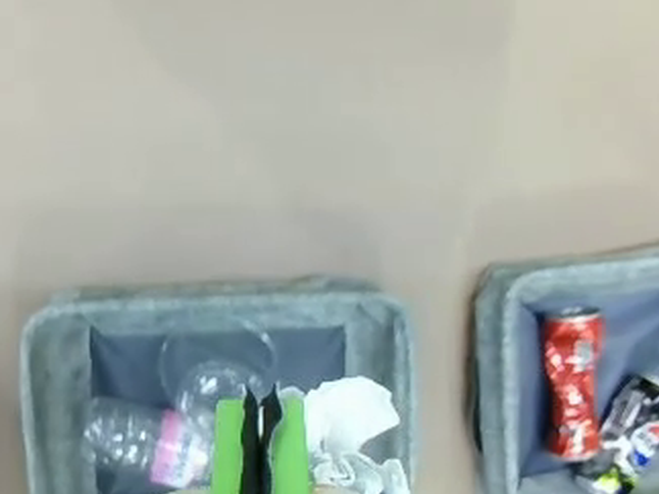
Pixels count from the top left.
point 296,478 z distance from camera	12.9 centimeters
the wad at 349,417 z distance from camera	18.2 centimeters
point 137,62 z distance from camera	57.2 centimeters
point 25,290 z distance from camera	56.0 centimeters
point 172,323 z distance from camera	57.4 centimeters
